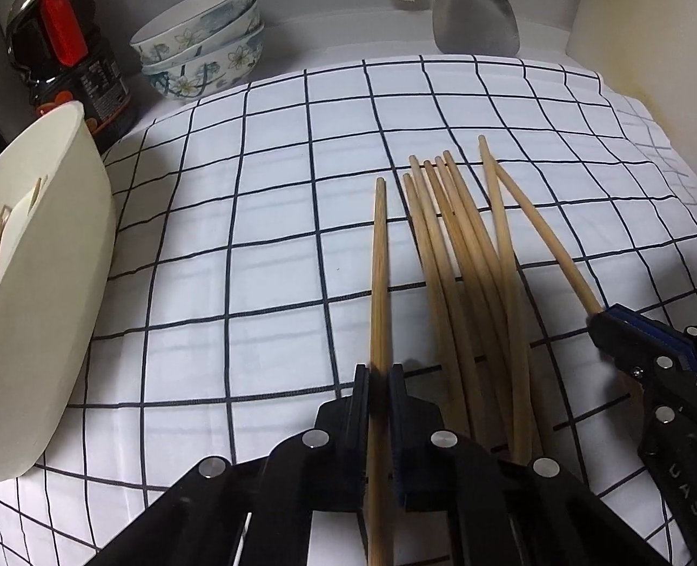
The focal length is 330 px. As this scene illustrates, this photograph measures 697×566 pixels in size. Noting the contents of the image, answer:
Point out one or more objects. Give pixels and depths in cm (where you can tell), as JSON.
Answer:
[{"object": "spatula", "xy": [476, 17], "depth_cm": 21.4}, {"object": "cream holder", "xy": [27, 282]}, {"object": "loose chopsticks", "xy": [464, 253], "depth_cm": 15.1}, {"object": "dark bottle", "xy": [59, 49]}, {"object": "table", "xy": [269, 211], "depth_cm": 17.6}]

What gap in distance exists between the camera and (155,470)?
111 mm

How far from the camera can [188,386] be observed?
5.15 inches

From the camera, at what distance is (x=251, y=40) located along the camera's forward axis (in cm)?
21.5

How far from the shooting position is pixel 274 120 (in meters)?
0.213

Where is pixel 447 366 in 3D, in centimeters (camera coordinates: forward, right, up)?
(12.6, 3.9, -3.4)

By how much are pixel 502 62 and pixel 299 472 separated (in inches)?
12.31

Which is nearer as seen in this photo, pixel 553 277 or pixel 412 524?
pixel 412 524

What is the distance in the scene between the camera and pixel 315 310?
0.145 m

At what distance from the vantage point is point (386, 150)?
0.194 meters

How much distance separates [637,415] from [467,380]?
9.4cm

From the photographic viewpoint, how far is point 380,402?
0.120 m

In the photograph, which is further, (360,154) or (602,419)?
(360,154)

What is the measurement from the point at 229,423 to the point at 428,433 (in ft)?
0.277

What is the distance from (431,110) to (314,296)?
16.2 centimetres

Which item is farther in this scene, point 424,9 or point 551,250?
point 424,9

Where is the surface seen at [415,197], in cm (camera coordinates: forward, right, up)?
(17.1, 3.5, 4.6)

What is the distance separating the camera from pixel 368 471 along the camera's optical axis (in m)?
0.107
